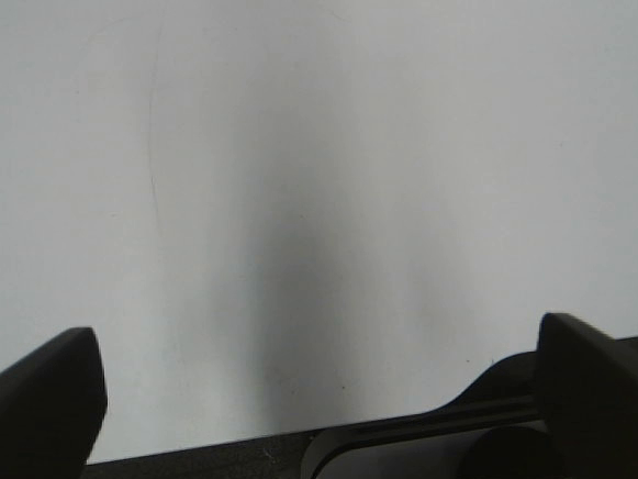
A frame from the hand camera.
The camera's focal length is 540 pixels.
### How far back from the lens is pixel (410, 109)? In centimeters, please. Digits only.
32.1

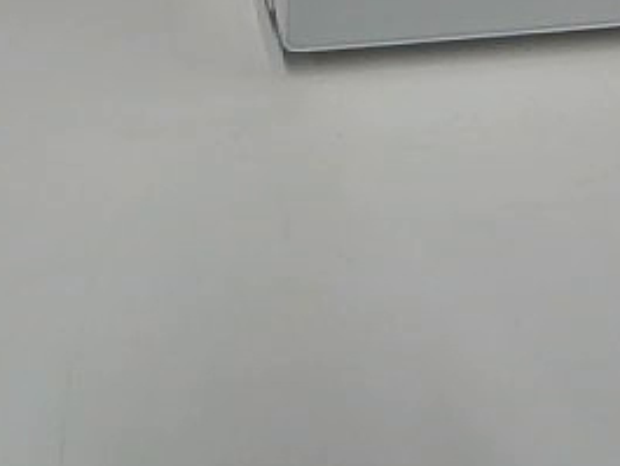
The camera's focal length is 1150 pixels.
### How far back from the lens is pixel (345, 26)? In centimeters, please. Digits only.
52.1

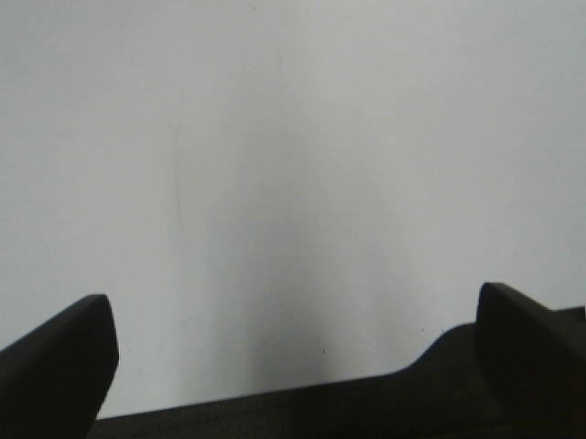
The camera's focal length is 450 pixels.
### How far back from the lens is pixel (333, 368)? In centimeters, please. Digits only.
30.5

